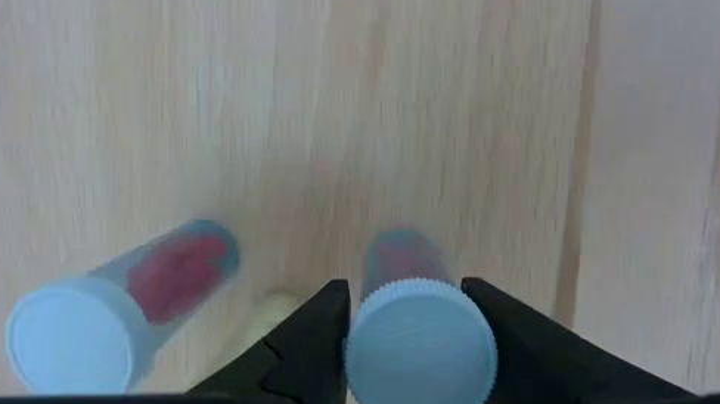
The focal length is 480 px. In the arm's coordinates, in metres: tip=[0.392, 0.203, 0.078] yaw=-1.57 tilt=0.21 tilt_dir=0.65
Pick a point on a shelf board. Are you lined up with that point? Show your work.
Shelf board: at (474, 96)
Going straight down, the gripper lands at: (404, 301)
Error right in the picture ≈ 0.017 m
Error up in the picture ≈ 0.048 m
Picture right, in the arm's axes = (cos(yaw), sin(yaw)) = (cos(-1.57), sin(-1.57)) = (0.001, -1.000)
Picture up, in the arm's axes = (-sin(yaw), cos(yaw)) = (1.000, 0.001)
Move = error right × picture right + error up × picture up = 0.017 × (0.001, -1.000) + 0.048 × (1.000, 0.001) = (0.048, -0.017) m
New position = tip + move = (0.392, 0.203) + (0.048, -0.017) = (0.440, 0.186) m
Length of the move = √(0.048² + (-0.017)²) = 0.051 m
Lined up (within 0.02 m)? 0.051 ≥ 0.02, so no
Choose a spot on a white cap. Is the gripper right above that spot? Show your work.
White cap: at (371, 369)
Going straight down, the gripper lands at: (404, 301)
Error right in the picture ≈ -0.004 m
Error up in the picture ≈ 0.001 m
Picture right, in the arm's axes = (cos(yaw), sin(yaw)) = (cos(-1.57), sin(-1.57)) = (0.001, -1.000)
Picture up, in the arm's axes = (-sin(yaw), cos(yaw)) = (1.000, 0.001)
Move = error right × picture right + error up × picture up = -0.004 × (0.001, -1.000) + 0.001 × (1.000, 0.001) = (0.001, 0.004) m
New position = tip + move = (0.392, 0.203) + (0.001, 0.004) = (0.393, 0.207) m
Length of the move = √(0.001² + 0.004²) = 0.004 m
Lined up (within 0.02 m)? 0.004 < 0.02, so yes
